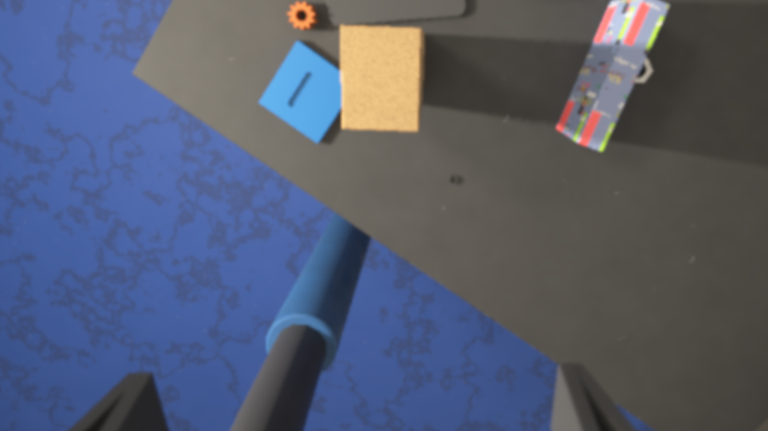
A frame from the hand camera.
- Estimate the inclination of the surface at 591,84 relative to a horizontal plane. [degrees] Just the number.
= 90
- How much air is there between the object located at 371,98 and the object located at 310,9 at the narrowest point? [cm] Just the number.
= 6
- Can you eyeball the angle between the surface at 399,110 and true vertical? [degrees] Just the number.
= 90
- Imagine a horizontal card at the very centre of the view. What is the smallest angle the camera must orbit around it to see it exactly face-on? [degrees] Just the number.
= 17
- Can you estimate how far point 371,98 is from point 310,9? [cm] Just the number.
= 25
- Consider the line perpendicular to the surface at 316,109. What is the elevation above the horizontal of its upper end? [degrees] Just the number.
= 90
